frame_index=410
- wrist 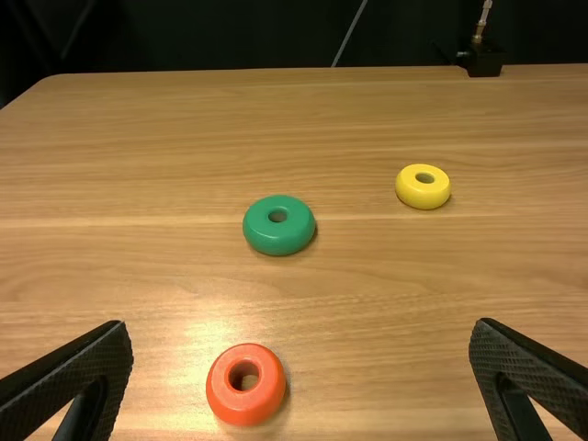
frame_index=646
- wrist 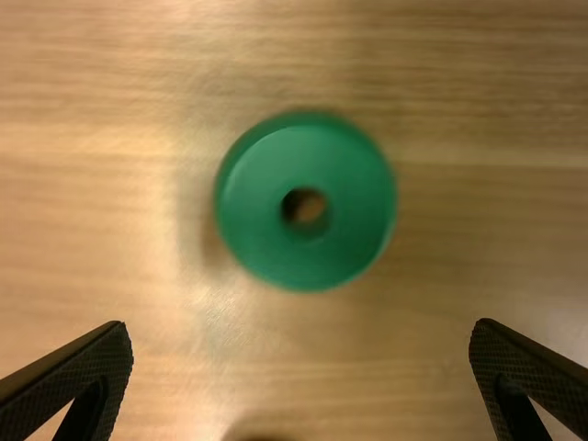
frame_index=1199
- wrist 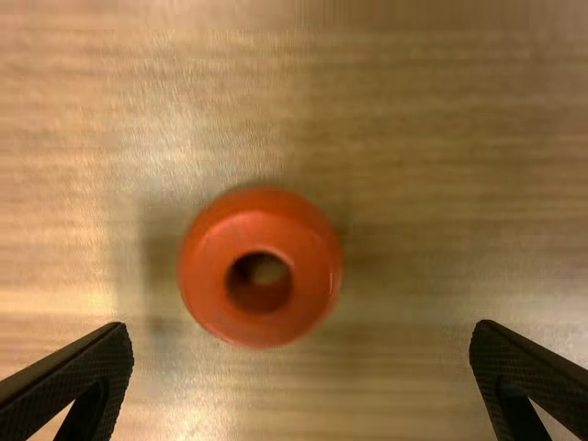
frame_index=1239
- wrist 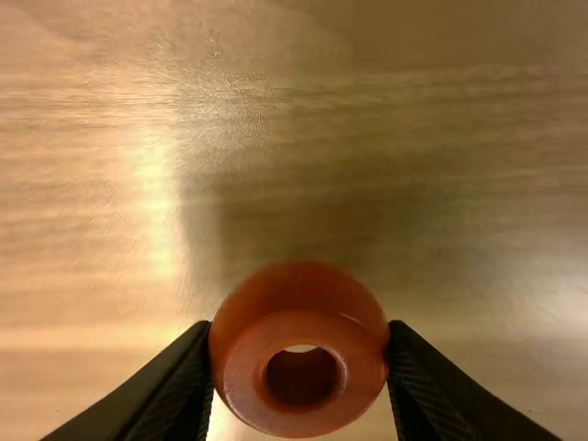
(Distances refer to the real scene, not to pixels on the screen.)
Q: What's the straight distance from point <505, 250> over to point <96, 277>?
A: It comes to 12.4 cm.
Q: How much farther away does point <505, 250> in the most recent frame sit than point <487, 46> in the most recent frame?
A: It's 2.2 cm farther away.
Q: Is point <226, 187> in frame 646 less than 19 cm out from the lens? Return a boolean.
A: true
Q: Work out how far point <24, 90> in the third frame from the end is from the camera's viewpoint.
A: Close to 11.3 cm.
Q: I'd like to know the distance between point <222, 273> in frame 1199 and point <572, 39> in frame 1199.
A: I'd say 11.2 cm.
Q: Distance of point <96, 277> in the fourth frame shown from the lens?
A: I'd estimate 10.4 cm.
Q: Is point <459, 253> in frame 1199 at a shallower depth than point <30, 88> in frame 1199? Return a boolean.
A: false
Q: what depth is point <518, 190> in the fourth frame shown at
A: That's 10.3 cm.
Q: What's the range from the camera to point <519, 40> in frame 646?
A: Estimated at 10.9 cm.
